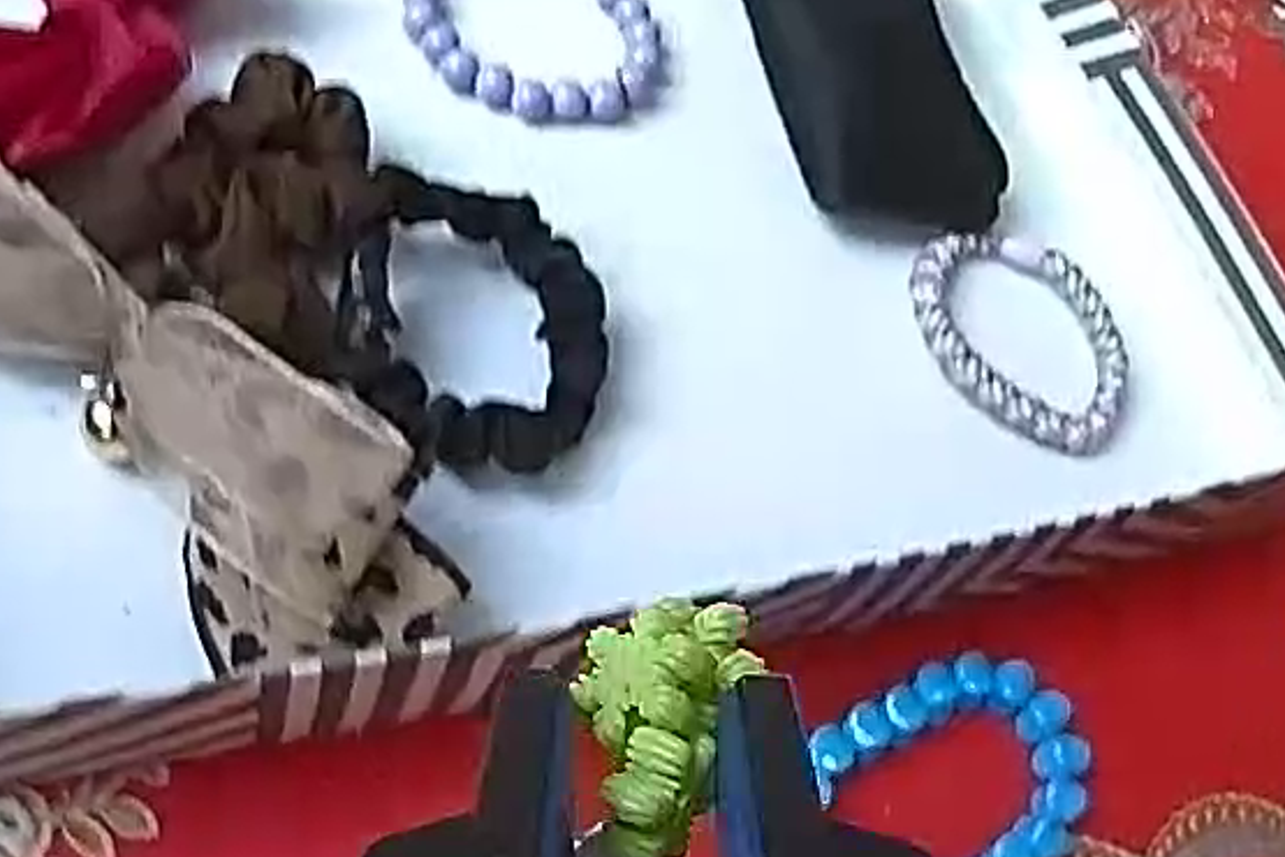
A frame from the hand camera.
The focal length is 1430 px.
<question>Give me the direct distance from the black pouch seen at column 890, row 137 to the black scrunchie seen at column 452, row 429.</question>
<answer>Close to 5.1 inches.</answer>
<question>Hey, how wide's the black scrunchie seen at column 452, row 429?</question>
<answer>2.1 inches, roughly.</answer>
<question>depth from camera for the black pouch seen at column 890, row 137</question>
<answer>It's 12.9 inches away.</answer>
